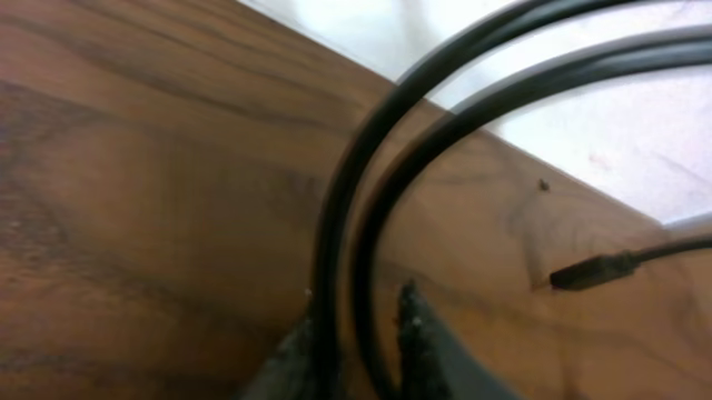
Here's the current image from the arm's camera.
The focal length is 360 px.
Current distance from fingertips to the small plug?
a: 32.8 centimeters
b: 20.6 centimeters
b
